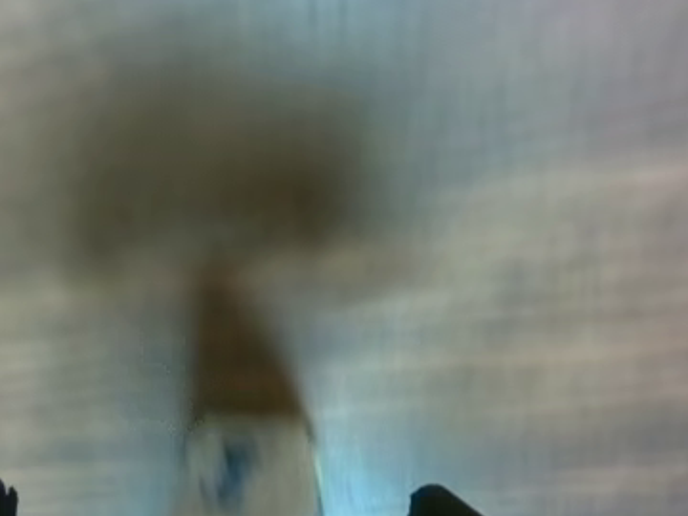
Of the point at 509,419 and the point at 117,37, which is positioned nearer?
the point at 117,37

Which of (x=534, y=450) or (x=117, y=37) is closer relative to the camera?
(x=117, y=37)

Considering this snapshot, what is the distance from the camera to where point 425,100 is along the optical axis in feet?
0.411

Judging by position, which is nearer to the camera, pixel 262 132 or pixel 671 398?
pixel 262 132

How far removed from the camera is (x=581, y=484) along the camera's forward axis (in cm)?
14.9

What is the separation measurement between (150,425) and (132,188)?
0.174 ft

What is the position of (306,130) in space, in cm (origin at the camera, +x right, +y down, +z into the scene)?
(-0.8, -2.5, 12.3)

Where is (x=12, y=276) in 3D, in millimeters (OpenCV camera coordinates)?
(-70, 4, 121)

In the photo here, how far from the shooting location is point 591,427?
0.145 m

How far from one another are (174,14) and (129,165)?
30 mm

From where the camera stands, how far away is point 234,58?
0.389 feet

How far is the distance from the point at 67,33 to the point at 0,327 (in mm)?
63

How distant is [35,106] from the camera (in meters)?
0.115

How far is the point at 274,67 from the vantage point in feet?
0.393

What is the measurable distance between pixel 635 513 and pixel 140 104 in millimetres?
142

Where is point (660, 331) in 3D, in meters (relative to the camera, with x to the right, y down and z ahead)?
(0.065, 0.016, 0.142)

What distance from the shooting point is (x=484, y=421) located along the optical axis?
0.142 meters

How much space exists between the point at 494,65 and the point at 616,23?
23mm

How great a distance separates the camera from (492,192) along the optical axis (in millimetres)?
131

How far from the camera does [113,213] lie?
0.121m

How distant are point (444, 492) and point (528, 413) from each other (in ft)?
0.199
